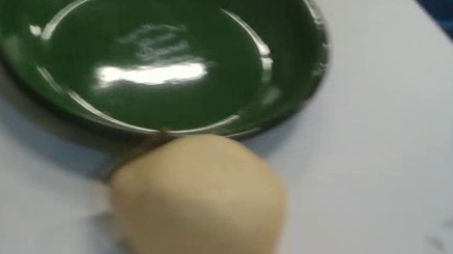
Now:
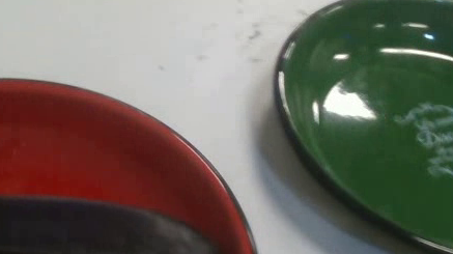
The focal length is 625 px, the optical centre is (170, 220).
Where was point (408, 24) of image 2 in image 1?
out of view
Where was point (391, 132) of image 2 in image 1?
[112, 51]
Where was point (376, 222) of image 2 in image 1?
[78, 122]
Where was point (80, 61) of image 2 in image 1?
out of view
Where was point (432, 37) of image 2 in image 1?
out of view
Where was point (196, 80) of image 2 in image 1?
out of view
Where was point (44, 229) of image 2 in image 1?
out of view
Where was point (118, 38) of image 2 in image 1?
out of view
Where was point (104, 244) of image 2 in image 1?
out of view
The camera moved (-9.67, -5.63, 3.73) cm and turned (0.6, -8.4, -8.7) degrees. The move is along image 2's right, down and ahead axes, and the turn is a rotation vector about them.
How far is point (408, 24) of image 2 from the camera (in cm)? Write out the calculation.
Same point in image 1: out of view, so can't triangulate
Depth: about 43.9 cm
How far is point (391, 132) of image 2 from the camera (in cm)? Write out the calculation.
Same point in image 1: (112, 51)
Lens distortion: small
Without the rotation = (112, 51) rotated by (-0.6, 8.4, 8.7) degrees = (229, 58)
Shift in x = 229 - 391 = -162 px
Pixels from centre = 229 - 170 = 59 px
Depth = (focal length * move right - pixels from centre * move ahead) / shift = (625 * (-9.67) - 59 * 3.73) / (-162) = (-6043.75 - 220.07) / (-162) = -6263.82 / (-162) = 38.7 cm
